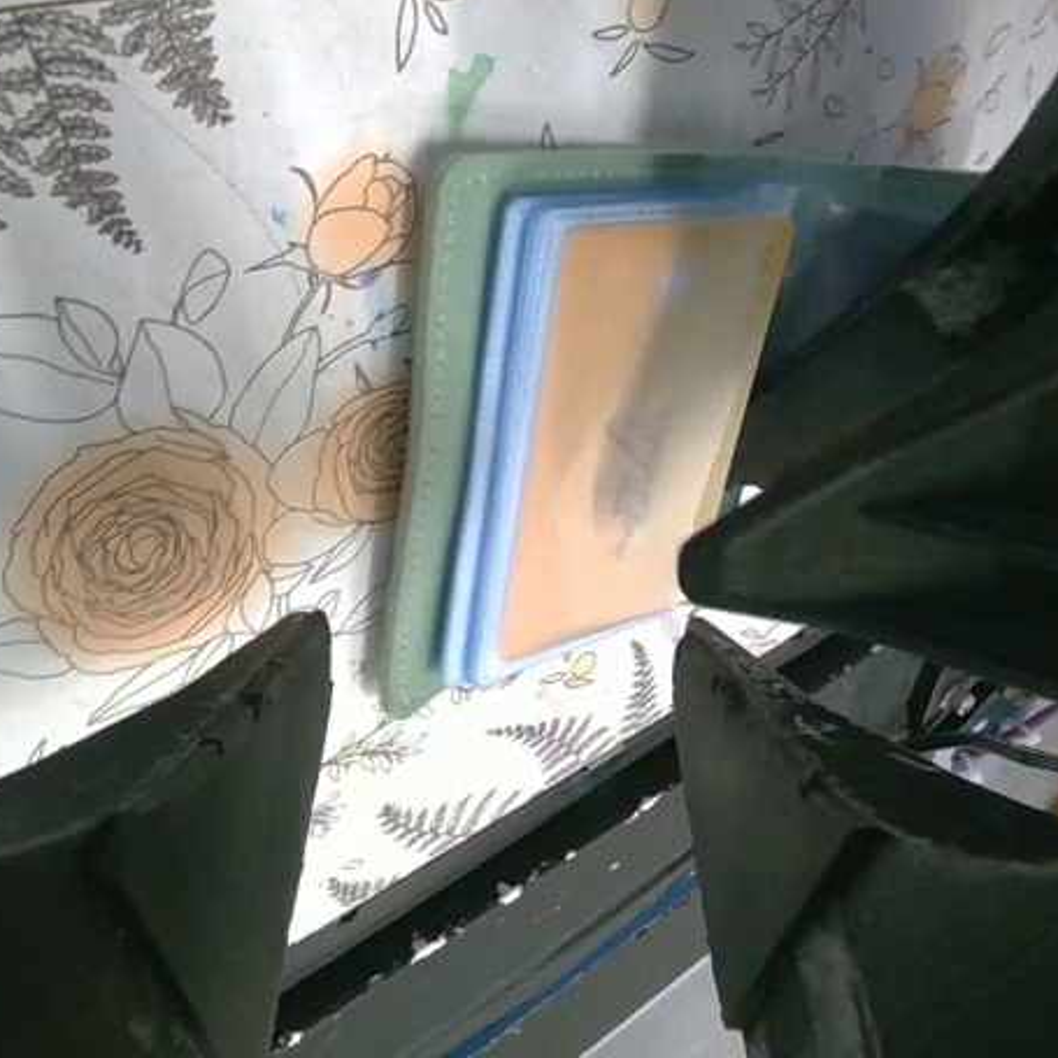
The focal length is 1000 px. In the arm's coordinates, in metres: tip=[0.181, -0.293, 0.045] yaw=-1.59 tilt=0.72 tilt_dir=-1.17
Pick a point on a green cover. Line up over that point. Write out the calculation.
Green cover: pixel (912, 196)
Going straight down, the gripper lands at: (367, 527)
Error right in the image: about 0.122 m
Error up in the image: about 0.039 m
Image right, in the arm's axes = (cos(yaw), sin(yaw)) = (cos(-1.59), sin(-1.59)) = (-0.019, -1.000)
Image up, in the arm's axes = (-sin(yaw), cos(yaw)) = (1.000, -0.019)
Move = error right * image right + error up * image up = 0.122 * (-0.019, -1.000) + 0.039 * (1.000, -0.019) = (0.037, -0.123) m
New position = tip + move = (0.181, -0.293) + (0.037, -0.123) = (0.218, -0.416) m
Length of the move = sqrt(0.037^2 + (-0.123)^2) = 0.128 m
Already lined up (within 0.02 m)? 0.128 >= 0.02, so no
